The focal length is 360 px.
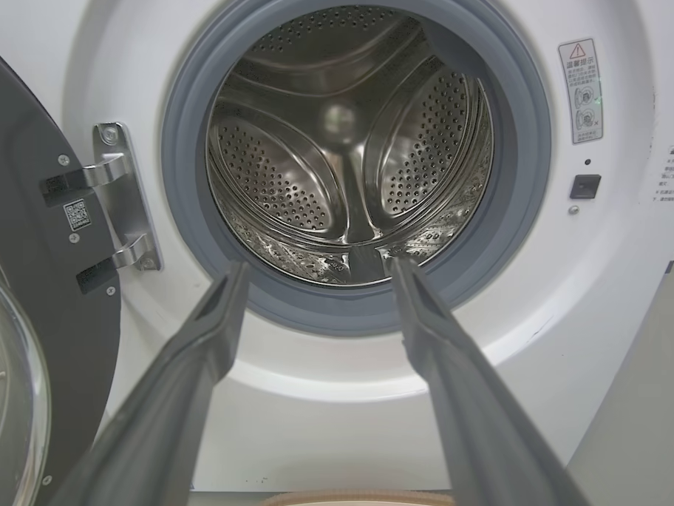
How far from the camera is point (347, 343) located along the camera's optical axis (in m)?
0.422

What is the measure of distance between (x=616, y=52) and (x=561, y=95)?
4.7cm

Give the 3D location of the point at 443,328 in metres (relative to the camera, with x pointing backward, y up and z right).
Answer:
(-0.076, -0.016, 0.022)

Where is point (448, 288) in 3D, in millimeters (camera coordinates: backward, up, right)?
(-385, -37, 115)

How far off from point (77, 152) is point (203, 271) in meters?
0.153

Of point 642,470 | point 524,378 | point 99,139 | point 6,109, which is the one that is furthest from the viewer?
point 642,470

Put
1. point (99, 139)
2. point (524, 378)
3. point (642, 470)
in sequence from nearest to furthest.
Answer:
point (99, 139)
point (524, 378)
point (642, 470)

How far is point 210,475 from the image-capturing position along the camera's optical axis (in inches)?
20.34

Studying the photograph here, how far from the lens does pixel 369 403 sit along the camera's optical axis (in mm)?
440

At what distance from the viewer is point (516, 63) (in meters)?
0.282

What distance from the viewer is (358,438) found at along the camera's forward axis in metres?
0.475

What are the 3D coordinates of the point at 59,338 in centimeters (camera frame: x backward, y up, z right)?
(-27.1, -6.6, -21.3)

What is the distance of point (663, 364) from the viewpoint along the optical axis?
75.8 centimetres

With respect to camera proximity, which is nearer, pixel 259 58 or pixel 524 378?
pixel 524 378

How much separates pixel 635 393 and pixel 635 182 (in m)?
0.600

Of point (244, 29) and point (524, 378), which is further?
point (524, 378)

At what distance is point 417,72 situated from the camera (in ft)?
2.107

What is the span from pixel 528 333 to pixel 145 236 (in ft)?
1.333

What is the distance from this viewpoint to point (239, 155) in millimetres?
717

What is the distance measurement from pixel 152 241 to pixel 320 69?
1.420ft

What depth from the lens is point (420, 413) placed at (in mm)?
451

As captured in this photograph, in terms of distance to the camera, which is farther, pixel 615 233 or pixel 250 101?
pixel 250 101

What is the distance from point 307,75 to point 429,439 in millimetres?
593
